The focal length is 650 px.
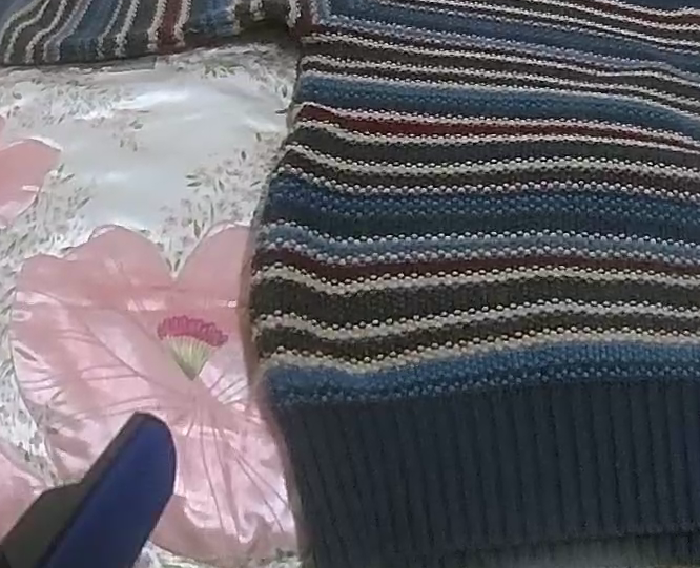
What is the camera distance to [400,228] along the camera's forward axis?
1.156 feet

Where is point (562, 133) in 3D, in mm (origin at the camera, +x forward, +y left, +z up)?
(383, -132, 94)

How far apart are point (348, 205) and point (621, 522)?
0.725ft

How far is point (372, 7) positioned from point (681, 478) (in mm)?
396

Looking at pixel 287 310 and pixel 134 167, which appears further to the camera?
pixel 134 167

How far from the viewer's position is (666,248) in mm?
327

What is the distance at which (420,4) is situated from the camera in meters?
0.48

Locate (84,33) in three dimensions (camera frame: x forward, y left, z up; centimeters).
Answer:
(49.0, 23.2, 20.7)

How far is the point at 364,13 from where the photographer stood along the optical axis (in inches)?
18.35

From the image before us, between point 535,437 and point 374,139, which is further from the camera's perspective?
point 374,139

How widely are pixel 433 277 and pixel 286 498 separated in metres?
0.13

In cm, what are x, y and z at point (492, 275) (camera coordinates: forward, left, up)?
(32.9, -7.3, 0.4)

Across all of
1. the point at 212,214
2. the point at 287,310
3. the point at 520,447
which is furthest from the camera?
the point at 212,214

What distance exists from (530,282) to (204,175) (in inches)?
8.02

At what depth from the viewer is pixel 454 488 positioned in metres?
0.28

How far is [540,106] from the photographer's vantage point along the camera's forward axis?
404 mm

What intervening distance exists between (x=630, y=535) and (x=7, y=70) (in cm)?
55.5

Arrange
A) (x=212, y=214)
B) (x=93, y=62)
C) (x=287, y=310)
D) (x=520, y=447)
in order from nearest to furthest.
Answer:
(x=520, y=447)
(x=287, y=310)
(x=212, y=214)
(x=93, y=62)

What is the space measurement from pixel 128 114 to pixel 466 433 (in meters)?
0.31

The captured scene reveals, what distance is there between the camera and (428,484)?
0.28 metres

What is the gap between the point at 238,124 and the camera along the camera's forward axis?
41.4 cm

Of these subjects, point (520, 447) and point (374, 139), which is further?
point (374, 139)

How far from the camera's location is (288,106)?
1.378 feet
